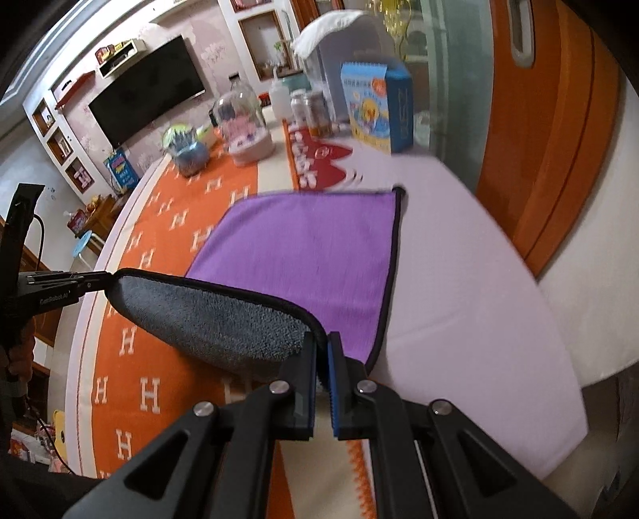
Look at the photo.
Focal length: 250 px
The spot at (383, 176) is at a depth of 38 cm.
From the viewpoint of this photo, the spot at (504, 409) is 16 cm away.
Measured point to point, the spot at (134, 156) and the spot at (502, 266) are 287 cm apart.
